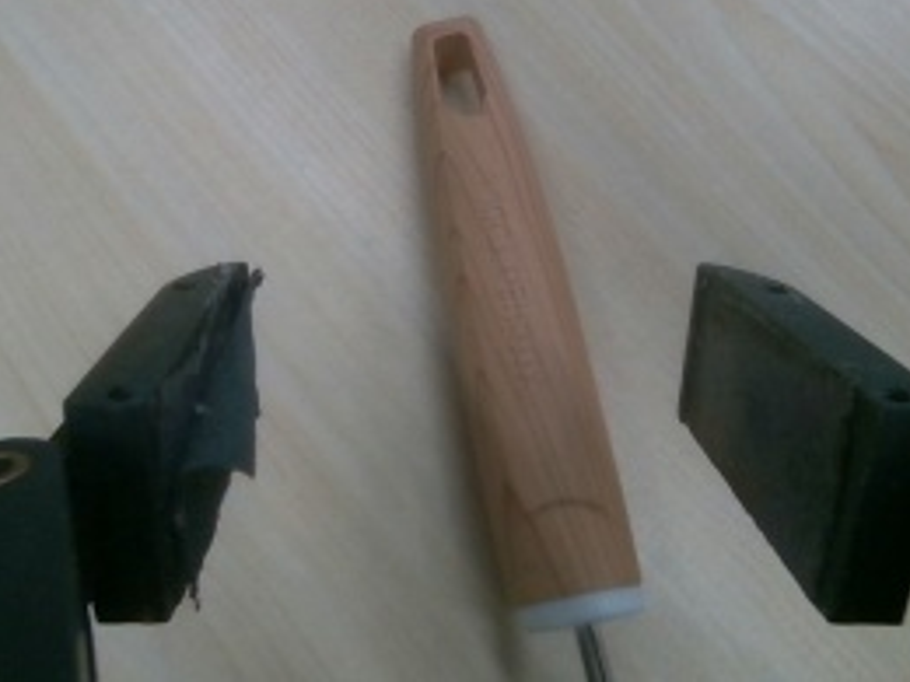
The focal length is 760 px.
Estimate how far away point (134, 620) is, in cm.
6.9
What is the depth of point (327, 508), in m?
0.144
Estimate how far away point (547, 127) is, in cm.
17.4
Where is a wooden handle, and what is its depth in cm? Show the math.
Position in the image: (516, 351)
Endpoints: (432, 27), (582, 624)
Size in pixels = sqrt((582 - 432)^2 + (624 - 27)^2) = 616 px
Physical size ≈ 12.0 cm
Depth = focal length * physical size / size in pixels = 760 * 12.0 / 616 = 14.8 cm
